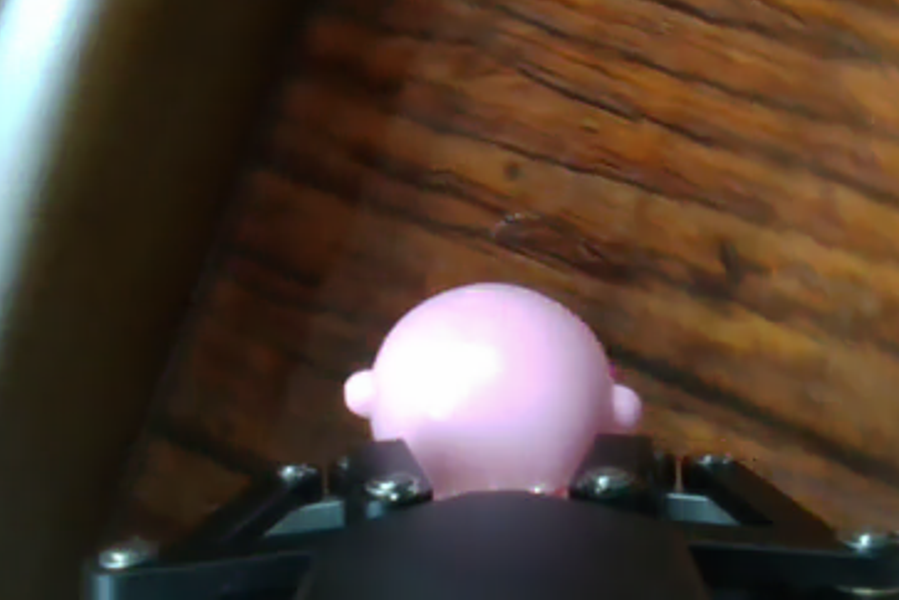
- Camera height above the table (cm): 40.9
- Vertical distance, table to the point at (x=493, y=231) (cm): 0.0
